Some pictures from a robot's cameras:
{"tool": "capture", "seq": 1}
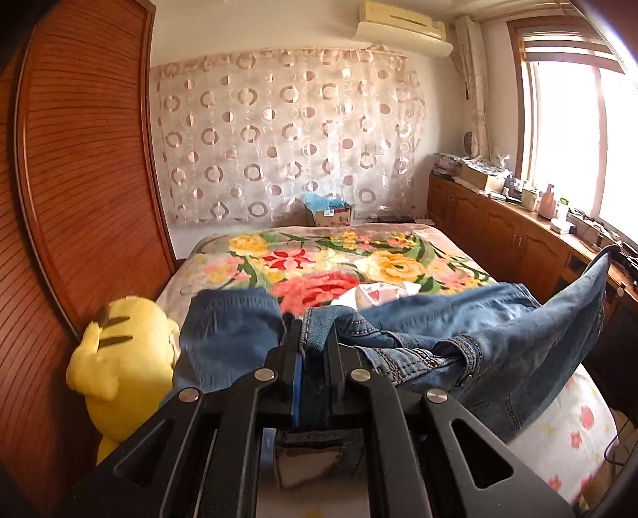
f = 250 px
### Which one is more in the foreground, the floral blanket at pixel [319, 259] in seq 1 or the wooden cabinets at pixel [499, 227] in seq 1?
the floral blanket

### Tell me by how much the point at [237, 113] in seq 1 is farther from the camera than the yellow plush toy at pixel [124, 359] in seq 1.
approx. 122 cm

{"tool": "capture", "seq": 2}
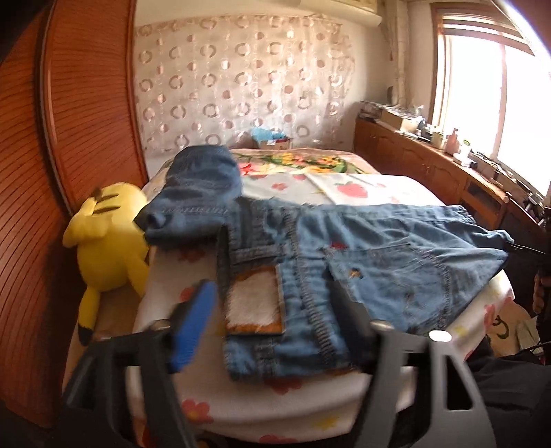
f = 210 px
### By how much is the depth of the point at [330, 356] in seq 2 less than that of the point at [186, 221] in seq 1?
178 cm

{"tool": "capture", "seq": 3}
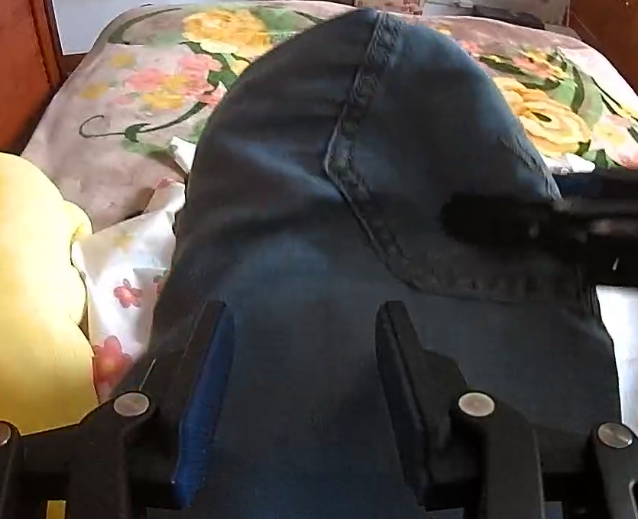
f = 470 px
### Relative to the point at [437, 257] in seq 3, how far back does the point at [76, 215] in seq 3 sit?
approx. 31 cm

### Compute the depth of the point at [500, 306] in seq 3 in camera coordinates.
approx. 16 cm

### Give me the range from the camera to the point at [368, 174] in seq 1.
approx. 196 cm

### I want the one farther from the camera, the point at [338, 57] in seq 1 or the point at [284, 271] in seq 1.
the point at [338, 57] in seq 1

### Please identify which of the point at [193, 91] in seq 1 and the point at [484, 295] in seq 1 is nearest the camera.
the point at [484, 295] in seq 1

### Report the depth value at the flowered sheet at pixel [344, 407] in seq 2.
approx. 14 cm

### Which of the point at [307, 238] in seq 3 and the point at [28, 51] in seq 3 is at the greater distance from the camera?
the point at [28, 51] in seq 3

